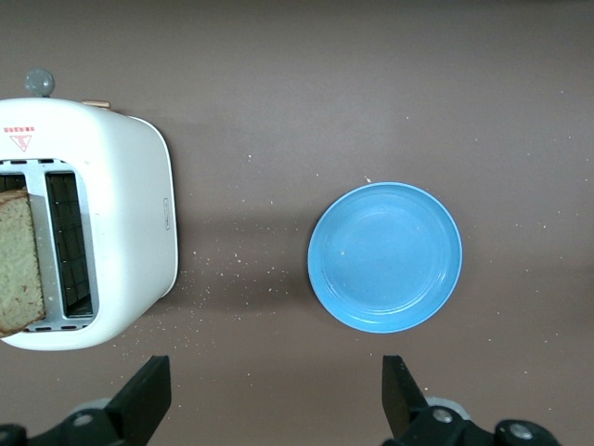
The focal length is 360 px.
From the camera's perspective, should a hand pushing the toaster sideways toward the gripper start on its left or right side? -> left
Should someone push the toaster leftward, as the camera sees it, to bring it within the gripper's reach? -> no
